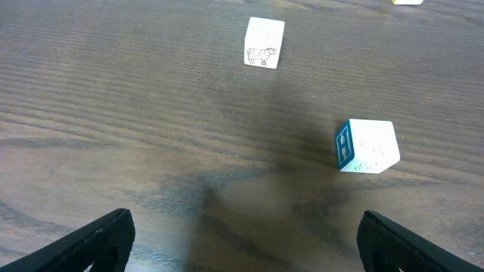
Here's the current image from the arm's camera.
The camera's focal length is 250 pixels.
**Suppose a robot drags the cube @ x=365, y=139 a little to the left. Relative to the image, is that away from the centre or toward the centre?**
Toward the centre

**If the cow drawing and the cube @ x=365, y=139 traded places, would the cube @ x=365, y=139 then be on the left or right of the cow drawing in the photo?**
Left

